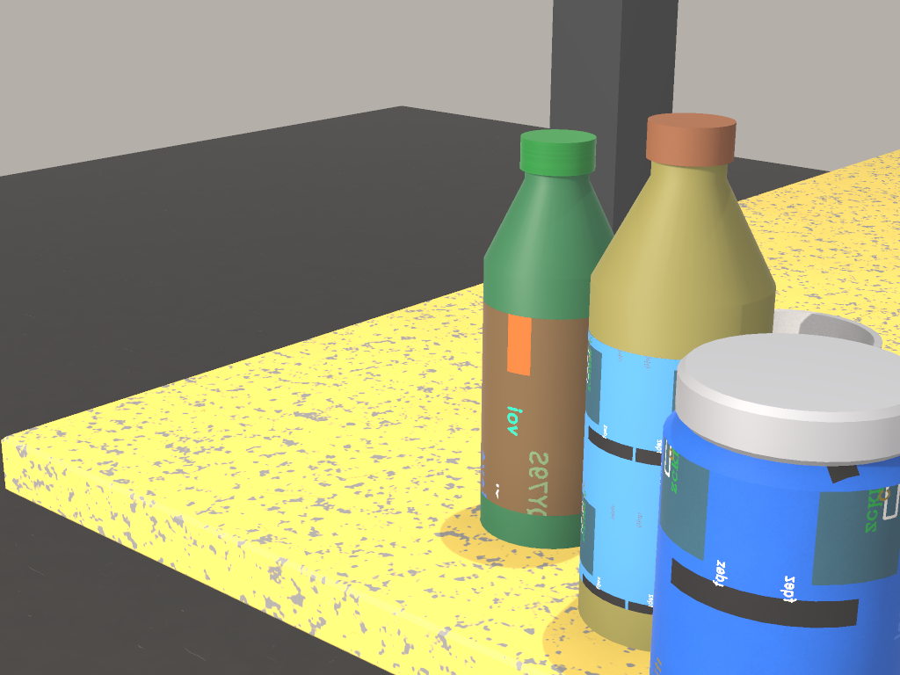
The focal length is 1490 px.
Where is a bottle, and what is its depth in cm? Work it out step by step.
Pixel: (540, 344)
Edges: (516, 544), (562, 129)
Size in pixels = √((562 - 516)² + (544 - 129)²) = 418 px
Physical size ≈ 17.1 cm
Distance = focal length × physical size / size in pixels = 1490 × 17.1 / 418 = 61.0 cm
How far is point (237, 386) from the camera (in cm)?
79.9
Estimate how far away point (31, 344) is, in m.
3.539
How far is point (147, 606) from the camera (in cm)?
232.4
